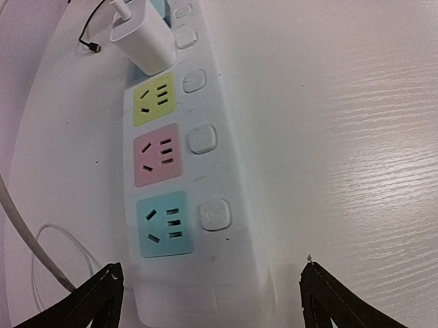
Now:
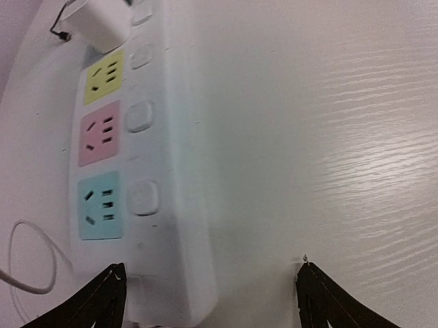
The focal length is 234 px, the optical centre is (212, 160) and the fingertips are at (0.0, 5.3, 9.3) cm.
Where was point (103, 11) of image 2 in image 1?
[153, 36]
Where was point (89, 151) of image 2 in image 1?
[147, 172]
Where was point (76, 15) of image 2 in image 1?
[126, 39]
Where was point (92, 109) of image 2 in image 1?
[145, 131]
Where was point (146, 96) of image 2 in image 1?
[206, 120]
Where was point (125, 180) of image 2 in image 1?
[192, 199]
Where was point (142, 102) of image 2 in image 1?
[203, 125]
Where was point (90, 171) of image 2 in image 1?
[150, 191]
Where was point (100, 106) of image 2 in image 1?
[155, 128]
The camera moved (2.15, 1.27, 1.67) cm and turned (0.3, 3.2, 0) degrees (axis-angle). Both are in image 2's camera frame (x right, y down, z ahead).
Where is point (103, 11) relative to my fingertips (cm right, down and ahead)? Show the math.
In image 1: (153, 36)
Lens distortion: too large to triangulate
Depth ≈ 10.9 cm
Right of the camera ≈ -6.4 cm
Down from the camera ≈ -8.9 cm
From the fingertips = (right, down, depth) - fingertips = (-6.4, -8.9, 10.9) - (0.0, 5.3, 9.3) = (-6.4, -14.2, 1.6) cm
Would the fingertips close on that exact spot? no
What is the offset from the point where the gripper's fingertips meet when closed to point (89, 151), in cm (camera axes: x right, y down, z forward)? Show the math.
In image 1: (147, 172)
Lens distortion: too large to triangulate
Depth ≈ 11.9 cm
Right of the camera ≈ -6.9 cm
Down from the camera ≈ -0.5 cm
From the fingertips = (right, down, depth) - fingertips = (-6.9, -0.5, 11.9) - (0.0, 5.3, 9.3) = (-6.9, -5.8, 2.6) cm
Would the fingertips close on that exact spot? no
